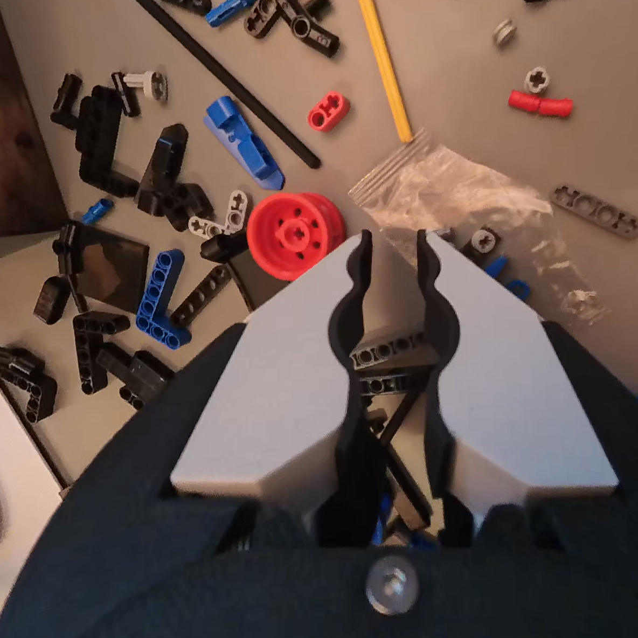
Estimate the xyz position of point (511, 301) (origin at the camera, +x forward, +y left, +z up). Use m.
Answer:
(0.094, -0.045, 0.004)

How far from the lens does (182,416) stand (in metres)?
0.081

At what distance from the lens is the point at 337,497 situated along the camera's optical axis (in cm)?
18.5

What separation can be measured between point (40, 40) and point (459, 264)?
0.652 feet

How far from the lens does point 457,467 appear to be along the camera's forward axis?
0.226 ft

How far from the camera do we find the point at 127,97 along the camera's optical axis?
0.181 meters

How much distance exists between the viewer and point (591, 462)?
0.062 metres

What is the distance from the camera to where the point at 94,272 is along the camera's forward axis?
216mm

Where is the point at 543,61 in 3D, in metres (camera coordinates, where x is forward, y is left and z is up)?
(0.123, -0.073, 0.084)

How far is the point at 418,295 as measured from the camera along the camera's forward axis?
0.163 metres

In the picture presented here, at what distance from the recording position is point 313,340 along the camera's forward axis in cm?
9.2

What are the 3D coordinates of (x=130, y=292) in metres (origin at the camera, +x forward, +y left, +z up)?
(0.212, 0.080, 0.014)

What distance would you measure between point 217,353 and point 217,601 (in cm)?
4.7

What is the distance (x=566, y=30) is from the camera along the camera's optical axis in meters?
0.118
